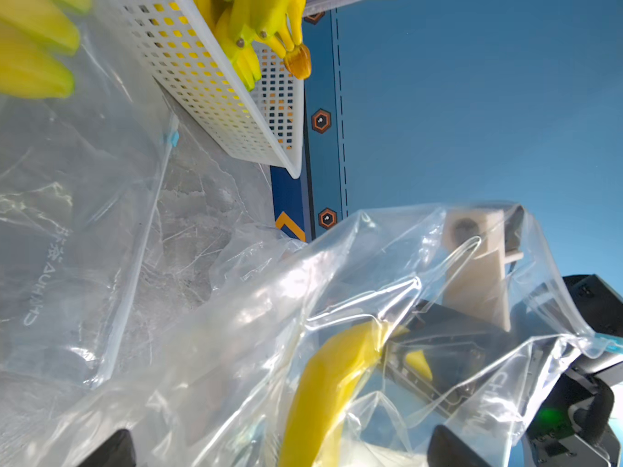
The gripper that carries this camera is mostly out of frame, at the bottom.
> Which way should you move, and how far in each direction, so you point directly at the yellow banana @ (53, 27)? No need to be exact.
left: 13 cm / up: 13 cm
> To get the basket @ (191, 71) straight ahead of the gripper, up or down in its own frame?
up
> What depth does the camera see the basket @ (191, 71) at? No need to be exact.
approximately 28 cm
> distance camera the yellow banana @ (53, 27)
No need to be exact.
approximately 18 cm
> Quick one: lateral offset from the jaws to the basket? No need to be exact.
left: 9 cm
